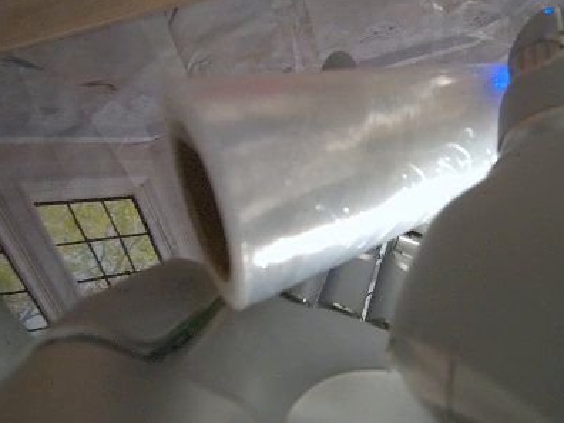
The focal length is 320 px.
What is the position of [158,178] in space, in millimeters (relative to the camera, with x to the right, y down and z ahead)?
(-224, -55, 686)

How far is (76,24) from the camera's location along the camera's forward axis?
2.163 ft

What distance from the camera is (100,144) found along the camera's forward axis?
2.242 ft

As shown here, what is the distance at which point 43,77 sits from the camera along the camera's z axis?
682 mm

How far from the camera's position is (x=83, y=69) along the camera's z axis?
0.68m

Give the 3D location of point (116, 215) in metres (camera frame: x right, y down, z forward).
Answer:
(-0.303, 0.012, 0.694)

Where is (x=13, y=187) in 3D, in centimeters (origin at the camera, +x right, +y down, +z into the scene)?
(-46.0, -3.4, 69.4)

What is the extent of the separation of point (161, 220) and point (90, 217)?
0.12 metres

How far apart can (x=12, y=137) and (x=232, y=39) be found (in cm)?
41.5

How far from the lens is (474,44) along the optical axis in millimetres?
677

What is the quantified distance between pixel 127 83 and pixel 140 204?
205mm

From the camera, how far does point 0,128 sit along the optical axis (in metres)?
0.69

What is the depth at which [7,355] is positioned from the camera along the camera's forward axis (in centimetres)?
82.6

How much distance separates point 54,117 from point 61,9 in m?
0.17

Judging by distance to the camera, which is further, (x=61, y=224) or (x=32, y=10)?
(x=61, y=224)

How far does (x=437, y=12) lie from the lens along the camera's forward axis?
2.211ft

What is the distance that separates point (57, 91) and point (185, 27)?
0.806ft

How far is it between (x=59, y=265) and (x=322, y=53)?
639mm

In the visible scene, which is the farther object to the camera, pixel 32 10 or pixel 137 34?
pixel 137 34

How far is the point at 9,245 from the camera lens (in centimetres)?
70.8

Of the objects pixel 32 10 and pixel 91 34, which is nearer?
pixel 32 10
